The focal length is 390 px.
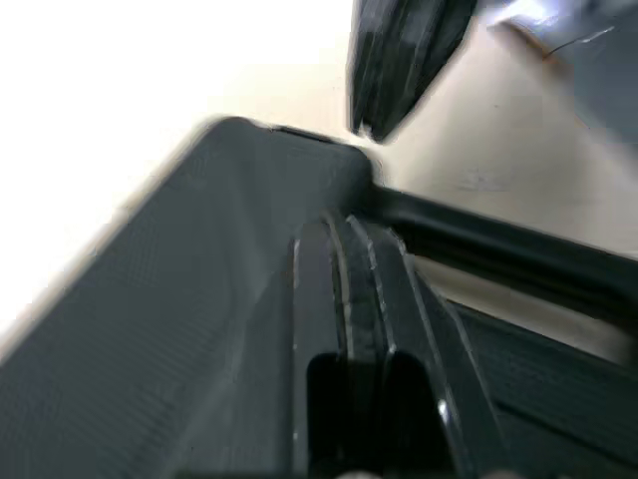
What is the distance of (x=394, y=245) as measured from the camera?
0.08m

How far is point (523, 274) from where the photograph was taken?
0.11 metres

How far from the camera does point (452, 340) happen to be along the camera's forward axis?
2.39 inches

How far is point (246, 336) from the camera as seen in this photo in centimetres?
6.2

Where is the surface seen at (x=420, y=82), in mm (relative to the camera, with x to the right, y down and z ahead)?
(29, -45, 113)

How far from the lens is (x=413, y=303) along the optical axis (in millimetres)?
64

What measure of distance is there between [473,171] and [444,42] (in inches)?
3.37

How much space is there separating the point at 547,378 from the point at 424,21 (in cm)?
9.6

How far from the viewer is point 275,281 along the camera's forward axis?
6.7cm

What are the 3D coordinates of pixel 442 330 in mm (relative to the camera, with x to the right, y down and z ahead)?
(19, 15, 61)

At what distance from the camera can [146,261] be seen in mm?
108

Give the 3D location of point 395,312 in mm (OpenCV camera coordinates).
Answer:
(12, 12, 61)

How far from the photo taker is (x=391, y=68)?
0.12 m

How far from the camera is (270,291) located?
66 mm
